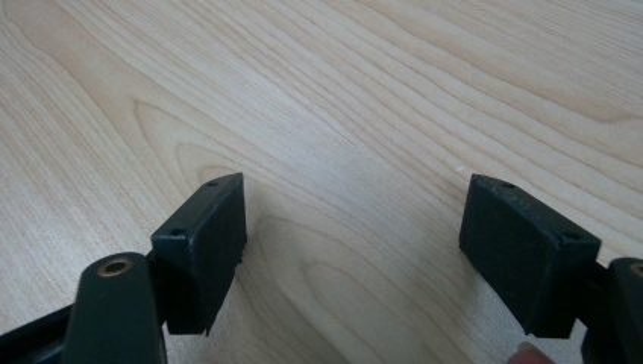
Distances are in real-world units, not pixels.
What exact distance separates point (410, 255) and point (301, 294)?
3.6 centimetres

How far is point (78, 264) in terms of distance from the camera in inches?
4.04

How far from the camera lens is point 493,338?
0.298ft

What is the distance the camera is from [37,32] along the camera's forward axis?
0.159m

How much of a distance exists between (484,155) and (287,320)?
8.9cm

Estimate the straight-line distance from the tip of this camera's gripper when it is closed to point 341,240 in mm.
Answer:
14

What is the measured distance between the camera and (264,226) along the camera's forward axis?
0.355 feet

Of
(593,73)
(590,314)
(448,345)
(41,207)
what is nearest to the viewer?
(590,314)

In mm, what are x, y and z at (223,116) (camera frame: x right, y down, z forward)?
(-39, -26, 131)

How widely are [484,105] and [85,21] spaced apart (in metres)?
0.192

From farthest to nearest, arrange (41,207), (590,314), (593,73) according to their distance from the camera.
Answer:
1. (593,73)
2. (41,207)
3. (590,314)

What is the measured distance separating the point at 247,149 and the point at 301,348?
7.0 centimetres

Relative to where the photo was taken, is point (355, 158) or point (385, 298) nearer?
point (385, 298)

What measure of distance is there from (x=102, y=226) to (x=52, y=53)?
0.100 meters

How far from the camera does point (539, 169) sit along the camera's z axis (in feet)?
0.385

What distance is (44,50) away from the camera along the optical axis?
0.153m

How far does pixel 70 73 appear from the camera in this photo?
0.145 meters

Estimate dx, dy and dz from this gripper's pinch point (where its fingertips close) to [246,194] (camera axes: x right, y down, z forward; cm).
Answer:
(-3.5, -0.2, 0.2)

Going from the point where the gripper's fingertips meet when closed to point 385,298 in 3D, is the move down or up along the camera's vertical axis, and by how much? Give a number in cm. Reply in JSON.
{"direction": "down", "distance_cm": 2.8}

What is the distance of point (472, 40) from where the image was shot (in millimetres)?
152

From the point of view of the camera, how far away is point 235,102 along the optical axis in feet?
0.442

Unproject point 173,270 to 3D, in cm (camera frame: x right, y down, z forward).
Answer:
(-2.9, 1.8, 6.4)

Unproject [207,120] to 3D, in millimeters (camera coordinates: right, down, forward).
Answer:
(-45, -24, 130)

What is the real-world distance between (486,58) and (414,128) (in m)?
0.054

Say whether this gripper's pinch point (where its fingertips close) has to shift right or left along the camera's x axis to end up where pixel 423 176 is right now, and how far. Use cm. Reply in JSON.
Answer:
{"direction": "right", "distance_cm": 2.8}

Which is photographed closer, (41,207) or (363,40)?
(41,207)

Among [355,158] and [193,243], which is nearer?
[193,243]
